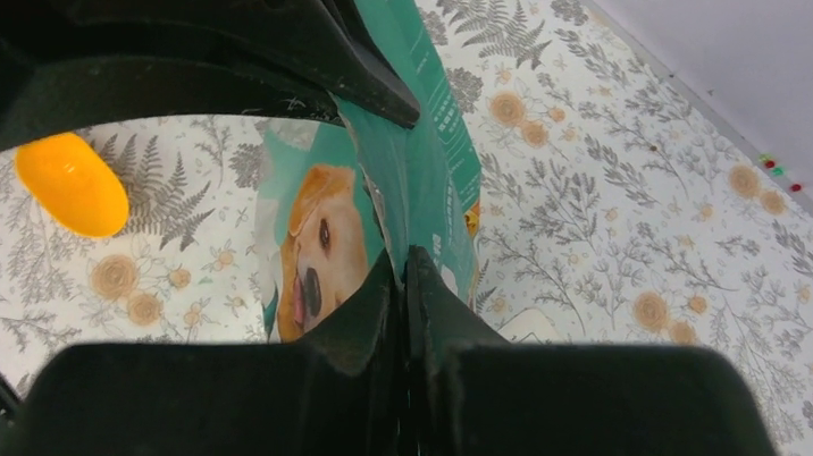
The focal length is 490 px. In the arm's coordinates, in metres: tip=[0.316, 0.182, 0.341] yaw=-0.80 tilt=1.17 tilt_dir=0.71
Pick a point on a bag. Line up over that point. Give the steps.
Bag: pixel (397, 167)
Where the gripper would land: (359, 317)
Error right in the picture ≈ -0.003 m
Error up in the picture ≈ 0.028 m
Picture right, in the arm's axes = (cos(yaw), sin(yaw)) = (cos(-0.80), sin(-0.80)) = (0.697, -0.717)
Picture up, in the arm's axes = (-sin(yaw), cos(yaw)) = (0.717, 0.697)
Move = error right × picture right + error up × picture up = -0.003 × (0.697, -0.717) + 0.028 × (0.717, 0.697) = (0.018, 0.022) m
Goal = tip + move = (0.316, 0.182) + (0.018, 0.022) = (0.334, 0.204) m
Length of the move = √(0.018² + 0.022²) = 0.028 m
Lined up before the move (within 0.02 m)? 0.028 ≥ 0.02, so no
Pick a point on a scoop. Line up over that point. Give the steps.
Scoop: pixel (70, 179)
Where the gripper would land: (359, 317)
Error right in the picture ≈ -0.270 m
Error up in the picture ≈ 0.120 m
Picture right, in the arm's axes = (cos(yaw), sin(yaw)) = (cos(-0.80), sin(-0.80)) = (0.697, -0.717)
Picture up, in the arm's axes = (-sin(yaw), cos(yaw)) = (0.717, 0.697)
Move = error right × picture right + error up × picture up = -0.270 × (0.697, -0.717) + 0.120 × (0.717, 0.697) = (-0.102, 0.277) m
Goal = tip + move = (0.316, 0.182) + (-0.102, 0.277) = (0.214, 0.459) m
Length of the move = √((-0.102)² + 0.277²) = 0.295 m
Lined up before the move (within 0.02 m)? 0.295 ≥ 0.02, so no
